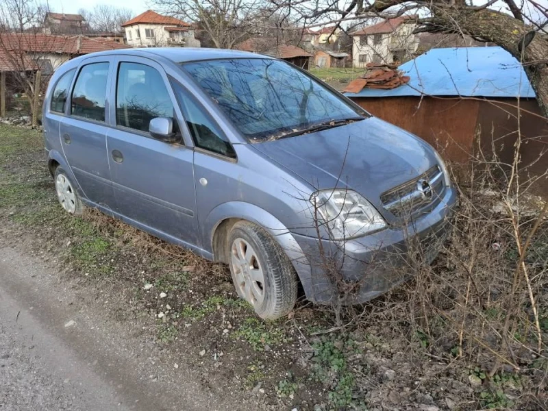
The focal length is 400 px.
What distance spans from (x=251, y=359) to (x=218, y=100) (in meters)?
1.79

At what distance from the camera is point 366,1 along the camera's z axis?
393cm

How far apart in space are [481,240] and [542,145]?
9.81ft

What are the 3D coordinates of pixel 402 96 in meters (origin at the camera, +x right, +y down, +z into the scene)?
(1.66, -1.41, 5.16)

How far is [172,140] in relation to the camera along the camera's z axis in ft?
9.72

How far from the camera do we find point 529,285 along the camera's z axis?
1.93 m

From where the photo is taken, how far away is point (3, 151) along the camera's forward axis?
8234 mm

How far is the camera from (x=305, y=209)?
2.35 metres

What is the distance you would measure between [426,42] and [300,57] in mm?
20347

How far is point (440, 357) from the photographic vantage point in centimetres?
228

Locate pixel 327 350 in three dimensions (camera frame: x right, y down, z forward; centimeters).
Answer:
(33, 91, 251)

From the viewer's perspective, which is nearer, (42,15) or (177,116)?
(177,116)

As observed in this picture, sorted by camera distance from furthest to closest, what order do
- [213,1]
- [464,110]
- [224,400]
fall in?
1. [213,1]
2. [464,110]
3. [224,400]

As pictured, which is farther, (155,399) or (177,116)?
(177,116)

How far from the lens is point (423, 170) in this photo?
2.80 m

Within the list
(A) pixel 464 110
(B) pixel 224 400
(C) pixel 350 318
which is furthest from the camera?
(A) pixel 464 110

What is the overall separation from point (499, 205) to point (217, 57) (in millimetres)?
2538

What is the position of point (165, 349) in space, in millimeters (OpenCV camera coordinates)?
(-717, 952, 2643)

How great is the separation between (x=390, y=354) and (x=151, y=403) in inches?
56.3

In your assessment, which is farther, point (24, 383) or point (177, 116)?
point (177, 116)

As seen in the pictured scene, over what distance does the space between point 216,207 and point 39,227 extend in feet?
9.30

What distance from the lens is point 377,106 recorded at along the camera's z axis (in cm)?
546

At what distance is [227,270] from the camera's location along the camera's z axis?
11.3ft
